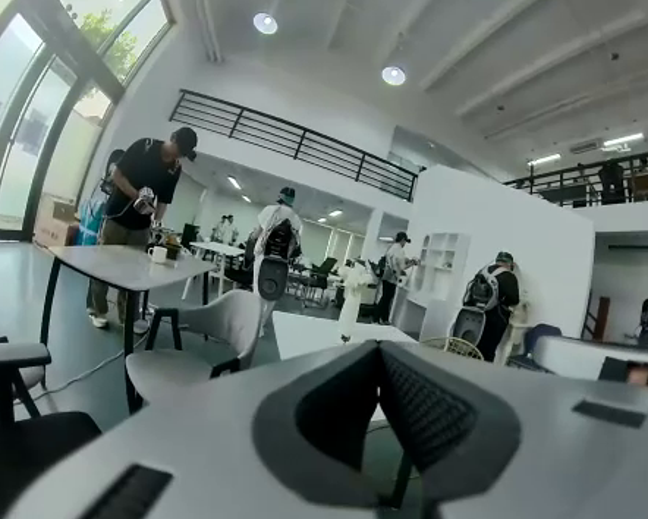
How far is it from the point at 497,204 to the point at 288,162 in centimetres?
403.8

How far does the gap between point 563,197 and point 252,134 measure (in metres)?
6.55

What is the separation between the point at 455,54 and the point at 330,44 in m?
3.02

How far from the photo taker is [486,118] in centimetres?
440.9

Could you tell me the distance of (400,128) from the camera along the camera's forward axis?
4.88 metres

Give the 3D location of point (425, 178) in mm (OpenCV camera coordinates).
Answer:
(2281, -1852, 4442)

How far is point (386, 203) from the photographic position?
188.98 inches

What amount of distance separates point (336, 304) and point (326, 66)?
5652 mm

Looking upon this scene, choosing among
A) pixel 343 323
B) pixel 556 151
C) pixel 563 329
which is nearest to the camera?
pixel 343 323

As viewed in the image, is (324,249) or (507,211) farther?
(324,249)

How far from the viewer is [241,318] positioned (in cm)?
104.5

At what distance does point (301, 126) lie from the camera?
14.600ft

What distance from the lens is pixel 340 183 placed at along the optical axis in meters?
4.64

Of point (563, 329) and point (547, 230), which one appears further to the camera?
point (547, 230)

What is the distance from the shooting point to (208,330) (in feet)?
3.50

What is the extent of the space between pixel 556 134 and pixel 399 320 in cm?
685.0

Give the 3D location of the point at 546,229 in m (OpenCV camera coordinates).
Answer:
(2.606, -0.290, 1.801)

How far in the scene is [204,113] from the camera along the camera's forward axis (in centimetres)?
413.9

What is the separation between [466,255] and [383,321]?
1853 millimetres

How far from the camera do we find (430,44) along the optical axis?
315.8 cm

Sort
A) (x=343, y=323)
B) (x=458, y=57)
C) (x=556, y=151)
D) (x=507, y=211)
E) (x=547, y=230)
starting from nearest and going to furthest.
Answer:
(x=343, y=323), (x=547, y=230), (x=507, y=211), (x=458, y=57), (x=556, y=151)

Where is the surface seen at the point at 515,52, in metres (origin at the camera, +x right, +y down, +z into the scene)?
(3.784, -4.346, 2.299)

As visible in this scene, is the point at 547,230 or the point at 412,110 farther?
the point at 412,110
